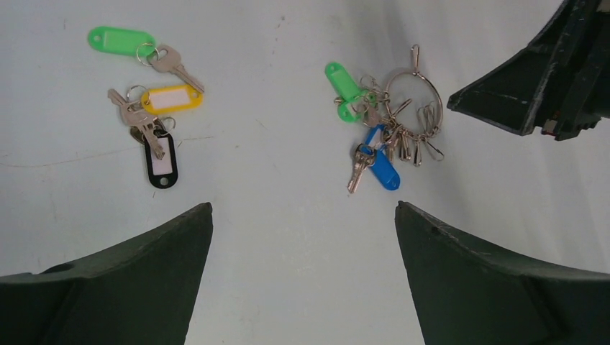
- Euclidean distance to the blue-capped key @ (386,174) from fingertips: 192 millimeters
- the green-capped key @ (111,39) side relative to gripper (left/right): left
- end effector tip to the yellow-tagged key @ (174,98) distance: 175 millimeters
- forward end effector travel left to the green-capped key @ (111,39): 161 millimeters
